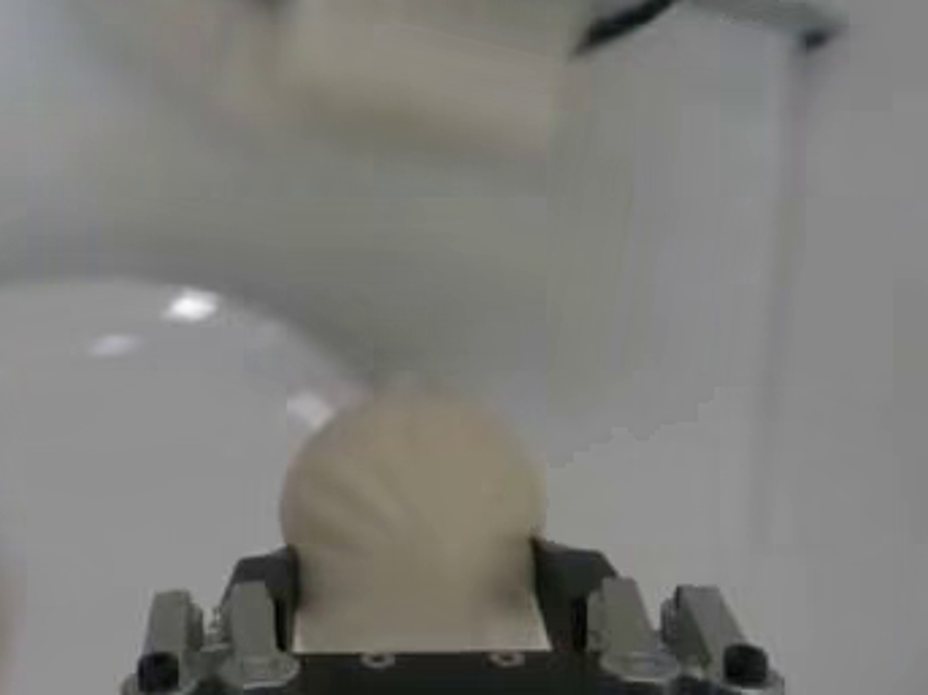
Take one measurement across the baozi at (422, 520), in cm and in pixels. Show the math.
Actual size ≈ 6.6 cm
Edges: (282, 520), (542, 520)
Size in pixels = 542 − 282 = 260 px
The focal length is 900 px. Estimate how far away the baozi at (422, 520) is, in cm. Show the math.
Distance = focal length × actual size / size in pixels = 900 × 6.6 / 260 = 22.8 cm
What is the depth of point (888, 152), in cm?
47.3
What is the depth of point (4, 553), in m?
0.370
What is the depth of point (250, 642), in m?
0.162
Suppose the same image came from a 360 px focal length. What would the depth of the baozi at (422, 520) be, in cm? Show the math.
Distance = focal length × actual size / size in pixels = 360 × 6.6 / 260 = 9.1 cm
